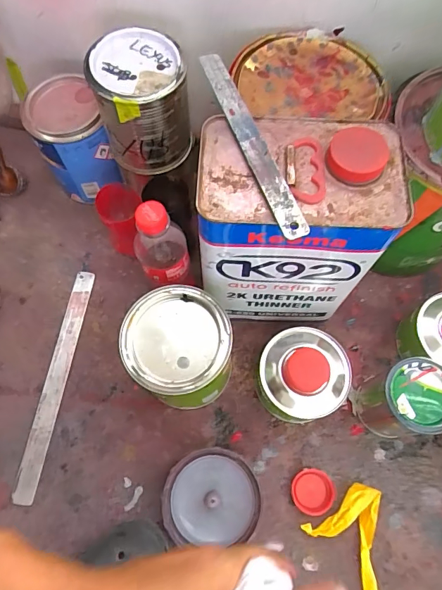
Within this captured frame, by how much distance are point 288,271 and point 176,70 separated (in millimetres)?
229

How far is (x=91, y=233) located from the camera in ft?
1.919

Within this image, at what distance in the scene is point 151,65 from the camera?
16.74 inches

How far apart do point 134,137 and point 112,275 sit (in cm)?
20.1

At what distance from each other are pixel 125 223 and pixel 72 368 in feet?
0.641

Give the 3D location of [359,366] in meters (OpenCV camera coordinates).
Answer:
(0.178, 0.092, 0.531)

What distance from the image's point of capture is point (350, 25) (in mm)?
446

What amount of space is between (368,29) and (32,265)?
1.662ft

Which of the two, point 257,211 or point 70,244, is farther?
point 70,244

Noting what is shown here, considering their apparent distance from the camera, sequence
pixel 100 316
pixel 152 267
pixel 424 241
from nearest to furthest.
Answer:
pixel 152 267 → pixel 424 241 → pixel 100 316

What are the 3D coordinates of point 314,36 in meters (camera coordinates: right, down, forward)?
(0.102, -0.282, 0.451)

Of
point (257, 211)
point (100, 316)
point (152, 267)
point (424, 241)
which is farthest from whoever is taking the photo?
point (100, 316)

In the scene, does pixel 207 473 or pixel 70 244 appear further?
pixel 70 244

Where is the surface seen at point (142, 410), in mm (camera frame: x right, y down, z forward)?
(-96, 140, 504)

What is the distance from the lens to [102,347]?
53.0cm

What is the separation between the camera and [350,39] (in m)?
0.455

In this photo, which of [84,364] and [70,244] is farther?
[70,244]

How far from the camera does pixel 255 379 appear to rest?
522 mm

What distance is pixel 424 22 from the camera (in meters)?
0.434

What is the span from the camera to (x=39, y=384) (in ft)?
1.685

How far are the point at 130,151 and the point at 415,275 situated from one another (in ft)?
1.366

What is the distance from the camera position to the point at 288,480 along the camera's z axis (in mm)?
479

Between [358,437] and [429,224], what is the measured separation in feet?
0.857
